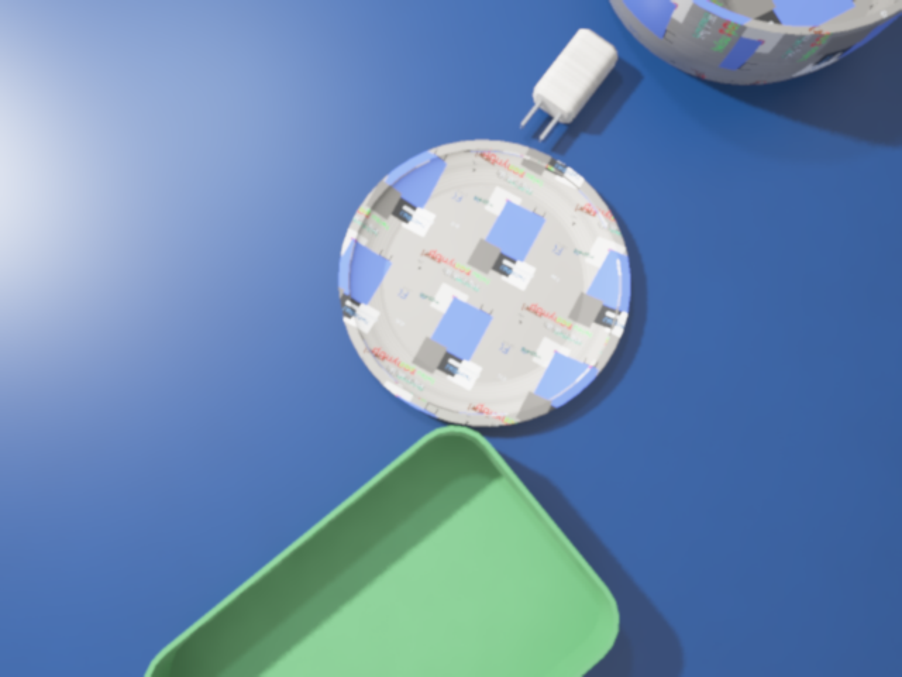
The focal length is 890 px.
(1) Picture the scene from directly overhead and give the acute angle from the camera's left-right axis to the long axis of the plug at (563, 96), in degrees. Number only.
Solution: 53
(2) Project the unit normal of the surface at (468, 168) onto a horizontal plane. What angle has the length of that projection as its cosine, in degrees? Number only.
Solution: 68
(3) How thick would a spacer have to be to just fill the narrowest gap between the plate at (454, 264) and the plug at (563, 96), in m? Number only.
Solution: 0.007
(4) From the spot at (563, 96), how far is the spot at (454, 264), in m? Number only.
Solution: 0.107
